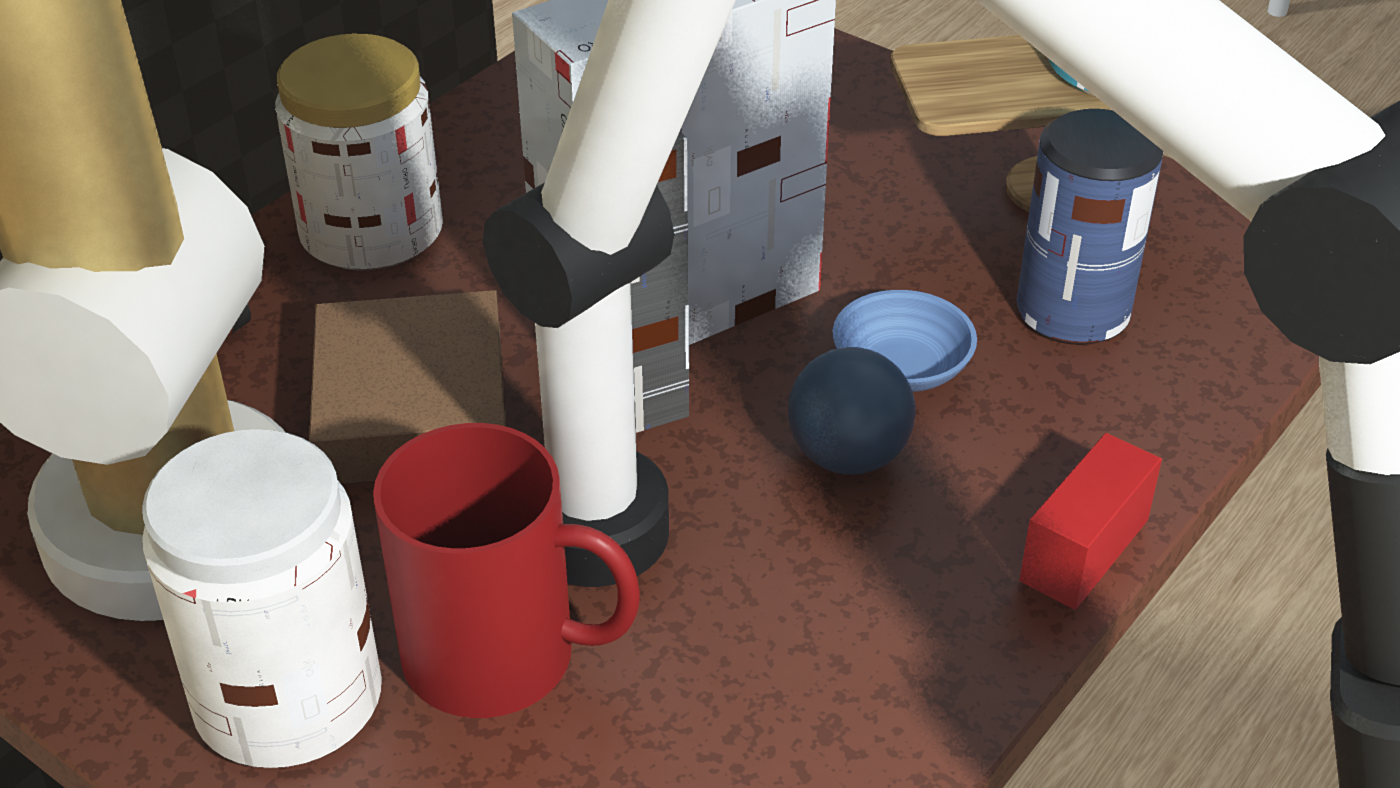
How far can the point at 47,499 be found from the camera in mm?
918

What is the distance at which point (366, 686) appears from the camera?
2.757ft

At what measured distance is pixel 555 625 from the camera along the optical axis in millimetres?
850

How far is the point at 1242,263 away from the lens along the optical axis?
3.658ft

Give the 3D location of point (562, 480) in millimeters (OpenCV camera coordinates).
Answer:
(-67, 42, 894)

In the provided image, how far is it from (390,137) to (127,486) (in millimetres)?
274

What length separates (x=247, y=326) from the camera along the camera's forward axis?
3.517ft

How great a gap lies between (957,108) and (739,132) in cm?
16.4

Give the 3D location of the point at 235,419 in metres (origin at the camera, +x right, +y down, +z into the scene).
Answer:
(-0.242, 0.013, 0.961)

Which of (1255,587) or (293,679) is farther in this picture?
(1255,587)

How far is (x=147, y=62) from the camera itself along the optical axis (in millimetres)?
1285

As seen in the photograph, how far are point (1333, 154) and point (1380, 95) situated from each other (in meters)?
2.16

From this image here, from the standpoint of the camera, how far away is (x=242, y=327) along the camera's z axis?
1.07 meters

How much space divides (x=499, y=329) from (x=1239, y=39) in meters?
0.57

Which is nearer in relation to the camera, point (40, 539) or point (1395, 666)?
point (1395, 666)

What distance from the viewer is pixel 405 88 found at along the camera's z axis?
1.05m
